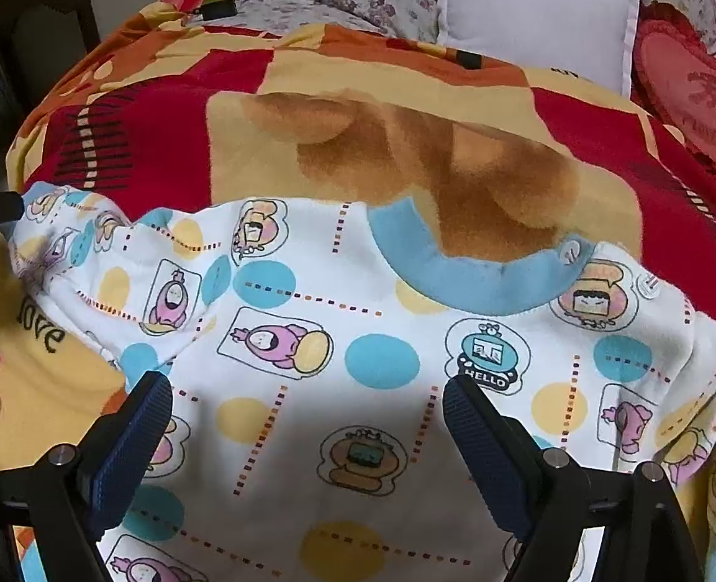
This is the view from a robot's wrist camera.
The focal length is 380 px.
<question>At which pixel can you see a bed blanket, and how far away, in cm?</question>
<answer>(438, 142), 17.4 centimetres</answer>
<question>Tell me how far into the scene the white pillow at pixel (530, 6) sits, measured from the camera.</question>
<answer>~44.8 centimetres</answer>
